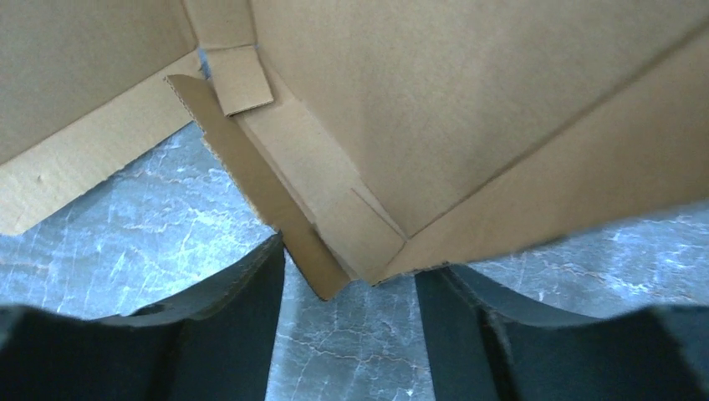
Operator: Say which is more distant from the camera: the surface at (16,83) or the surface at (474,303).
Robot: The surface at (16,83).
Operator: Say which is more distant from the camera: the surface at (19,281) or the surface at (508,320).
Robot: The surface at (19,281).
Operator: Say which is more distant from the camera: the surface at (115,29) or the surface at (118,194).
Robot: The surface at (118,194).
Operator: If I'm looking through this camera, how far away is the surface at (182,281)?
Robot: Around 168 millimeters.
